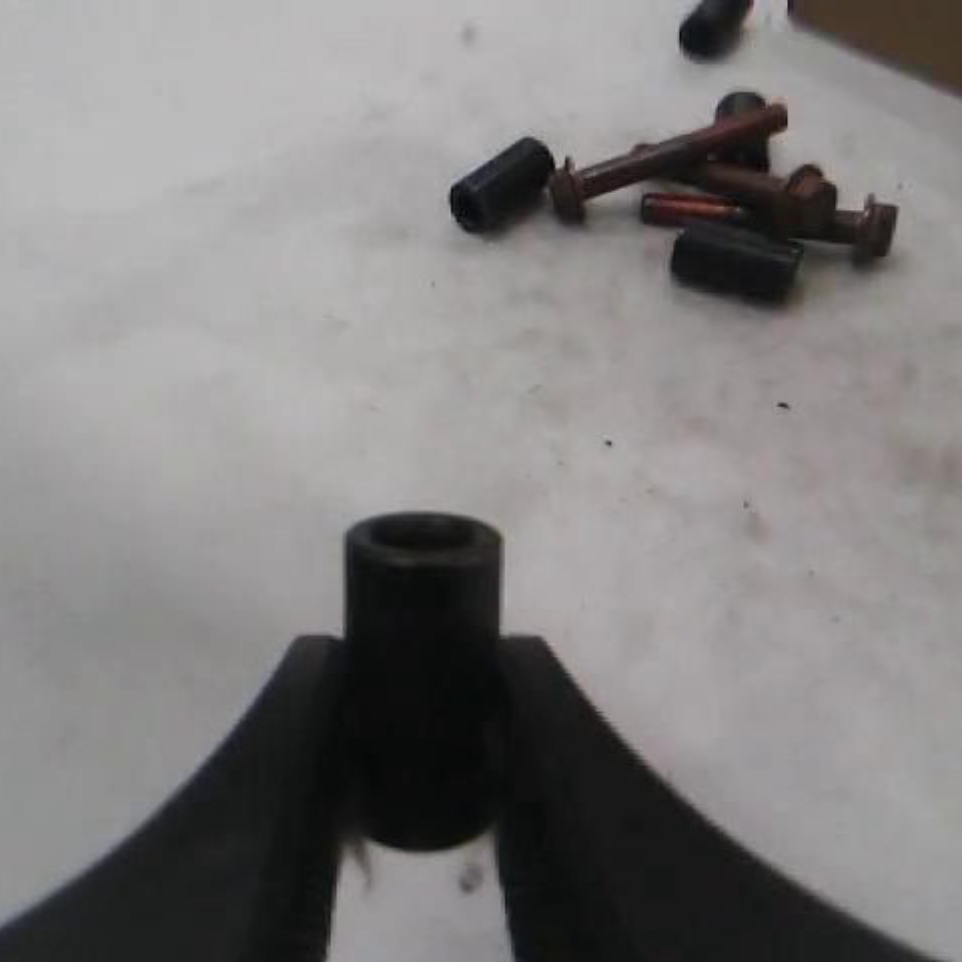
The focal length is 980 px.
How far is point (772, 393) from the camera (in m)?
0.252
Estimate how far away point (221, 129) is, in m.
0.337
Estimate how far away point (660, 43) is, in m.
0.350
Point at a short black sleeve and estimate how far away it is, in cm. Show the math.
Pixel: (423, 610)
Edges: (422, 512), (422, 850)
Size in the image = 850 - 512 = 338 px
True size: about 3.7 cm
Depth = focal length * true size / size in the image = 980 * 3.7 / 338 = 10.7 cm
